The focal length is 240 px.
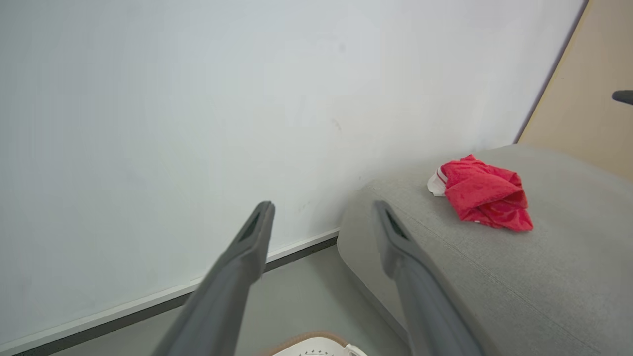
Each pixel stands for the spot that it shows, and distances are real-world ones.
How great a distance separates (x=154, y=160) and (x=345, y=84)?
0.428 metres

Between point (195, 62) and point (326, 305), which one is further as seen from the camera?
point (326, 305)

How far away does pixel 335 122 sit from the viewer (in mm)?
606

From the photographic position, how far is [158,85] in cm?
36.9

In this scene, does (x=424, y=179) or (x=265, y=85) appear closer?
(x=265, y=85)

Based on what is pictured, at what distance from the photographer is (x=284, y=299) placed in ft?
2.172

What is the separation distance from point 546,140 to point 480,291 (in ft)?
4.824

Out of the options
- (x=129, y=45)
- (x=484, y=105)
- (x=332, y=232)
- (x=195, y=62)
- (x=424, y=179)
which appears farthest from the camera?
(x=484, y=105)

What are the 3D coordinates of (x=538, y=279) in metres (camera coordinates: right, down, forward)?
(0.353, 0.146, 0.369)

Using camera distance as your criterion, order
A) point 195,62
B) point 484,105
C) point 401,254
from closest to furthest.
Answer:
point 401,254, point 195,62, point 484,105

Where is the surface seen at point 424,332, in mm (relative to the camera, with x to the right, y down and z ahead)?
(28, 38, 62)

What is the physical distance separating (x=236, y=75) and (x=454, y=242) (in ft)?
1.642

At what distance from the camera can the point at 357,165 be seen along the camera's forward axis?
0.737 m

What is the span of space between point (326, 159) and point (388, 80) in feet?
0.876

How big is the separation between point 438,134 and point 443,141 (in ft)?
0.220

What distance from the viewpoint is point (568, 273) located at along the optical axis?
372mm

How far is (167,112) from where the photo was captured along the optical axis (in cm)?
39.4

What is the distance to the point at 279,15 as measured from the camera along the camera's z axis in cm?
41.8

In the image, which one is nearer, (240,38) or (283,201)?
(240,38)

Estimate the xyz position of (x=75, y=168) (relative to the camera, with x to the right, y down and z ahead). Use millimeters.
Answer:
(-372, -29, 358)

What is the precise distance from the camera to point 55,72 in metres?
0.297

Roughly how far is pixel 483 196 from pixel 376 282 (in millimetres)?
301

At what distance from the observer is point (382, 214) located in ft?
0.321
